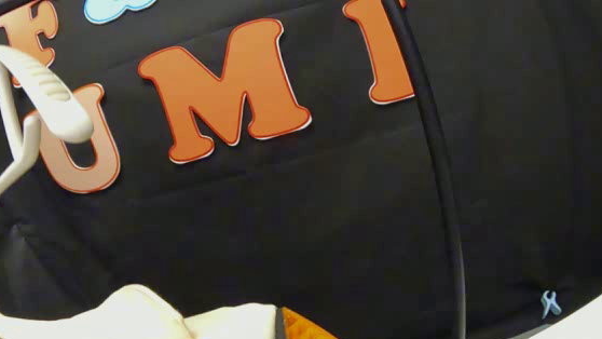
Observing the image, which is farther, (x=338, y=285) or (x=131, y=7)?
(x=338, y=285)

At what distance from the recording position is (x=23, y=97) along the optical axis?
2.499ft

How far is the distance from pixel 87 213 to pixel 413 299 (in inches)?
40.70

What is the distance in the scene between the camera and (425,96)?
319 mm

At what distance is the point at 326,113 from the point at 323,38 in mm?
215

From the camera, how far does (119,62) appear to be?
780mm

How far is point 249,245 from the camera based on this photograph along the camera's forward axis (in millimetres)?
911

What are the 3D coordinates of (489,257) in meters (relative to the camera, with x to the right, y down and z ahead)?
(0.619, 0.327, 0.973)

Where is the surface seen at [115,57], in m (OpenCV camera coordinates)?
(-0.488, -0.337, 0.776)

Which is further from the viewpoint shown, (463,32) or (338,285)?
(338,285)

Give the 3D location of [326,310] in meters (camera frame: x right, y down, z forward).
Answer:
(0.086, 0.489, 0.976)

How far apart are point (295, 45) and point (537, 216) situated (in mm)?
973

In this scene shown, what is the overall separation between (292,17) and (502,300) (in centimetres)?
127.1

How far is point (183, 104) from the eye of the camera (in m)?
0.81

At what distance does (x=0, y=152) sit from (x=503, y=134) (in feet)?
5.10

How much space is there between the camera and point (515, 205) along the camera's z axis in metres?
0.93

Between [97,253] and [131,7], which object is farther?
[97,253]

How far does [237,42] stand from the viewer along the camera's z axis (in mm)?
782

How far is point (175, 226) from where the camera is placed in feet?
2.92

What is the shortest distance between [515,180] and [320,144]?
2.044ft

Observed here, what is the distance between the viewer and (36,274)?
33.15 inches
